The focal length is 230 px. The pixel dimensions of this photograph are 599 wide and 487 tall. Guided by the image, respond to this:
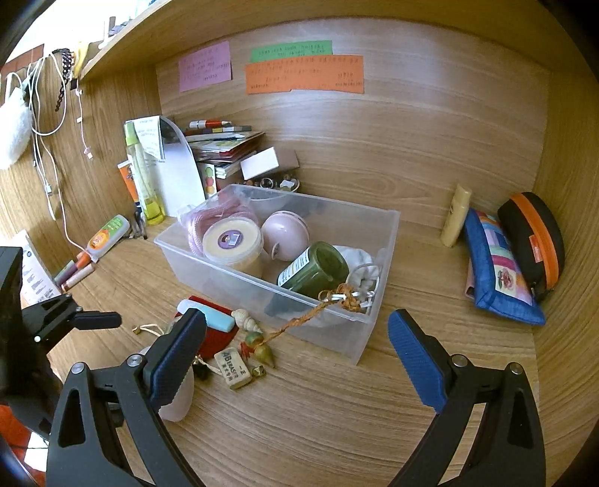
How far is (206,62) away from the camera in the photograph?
0.321 m

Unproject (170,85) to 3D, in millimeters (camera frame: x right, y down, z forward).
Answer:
(-288, -377, 375)

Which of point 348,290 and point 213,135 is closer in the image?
point 348,290

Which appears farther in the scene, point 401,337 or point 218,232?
point 218,232

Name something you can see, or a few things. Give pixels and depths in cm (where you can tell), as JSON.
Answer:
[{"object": "pink ball", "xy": [286, 234], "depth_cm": 27.0}, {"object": "yellow bottle", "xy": [140, 176], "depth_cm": 35.2}, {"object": "green jar", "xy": [315, 271], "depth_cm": 17.3}, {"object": "orange-trimmed case", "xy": [535, 239]}, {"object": "eraser", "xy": [233, 368], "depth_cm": 18.6}, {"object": "cream tape roll", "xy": [232, 243], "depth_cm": 24.1}]

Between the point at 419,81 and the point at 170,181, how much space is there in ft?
1.485

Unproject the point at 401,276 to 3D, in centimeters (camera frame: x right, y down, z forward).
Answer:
(13.9, 3.5, 28.1)

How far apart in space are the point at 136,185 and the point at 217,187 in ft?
0.582

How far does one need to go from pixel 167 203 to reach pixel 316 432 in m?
0.461

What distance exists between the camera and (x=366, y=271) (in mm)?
210

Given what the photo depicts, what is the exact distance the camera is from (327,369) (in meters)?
0.195

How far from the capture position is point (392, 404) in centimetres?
16.0

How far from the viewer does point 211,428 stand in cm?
14.8

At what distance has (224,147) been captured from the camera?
0.318 m

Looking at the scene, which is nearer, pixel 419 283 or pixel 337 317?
pixel 337 317

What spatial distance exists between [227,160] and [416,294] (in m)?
0.332

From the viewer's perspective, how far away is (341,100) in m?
0.301

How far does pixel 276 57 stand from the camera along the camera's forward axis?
284 mm
